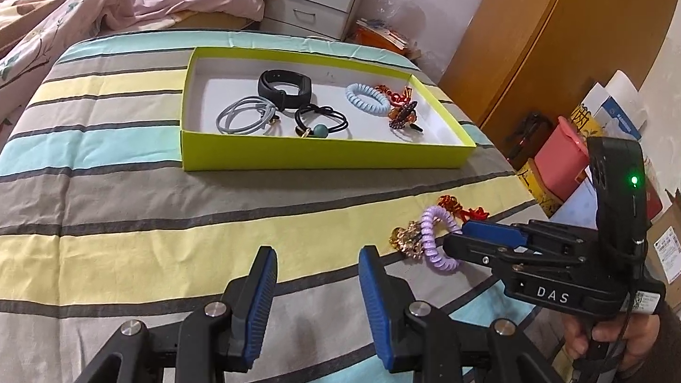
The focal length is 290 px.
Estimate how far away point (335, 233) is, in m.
0.193
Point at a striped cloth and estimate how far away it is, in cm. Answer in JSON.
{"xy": [94, 233], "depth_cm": 13.3}
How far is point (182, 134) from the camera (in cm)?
16.7
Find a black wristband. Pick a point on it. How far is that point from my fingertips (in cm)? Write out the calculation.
Where the fingertips would meet: at (320, 254), depth ≈ 13.1 cm
Black wristband: at (285, 101), depth ≈ 25.7 cm
Forward = object depth − fingertip depth = 25.7 − 13.1 = 12.6 cm
Right of the fingertips ≈ -3.2 cm
Down from the fingertips ≈ -10.6 cm
Distance = √(forward² + right² + down²) = √(12.6² + (-3.2)² + (-10.6)²) = 16.8 cm
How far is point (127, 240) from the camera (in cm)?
13.9
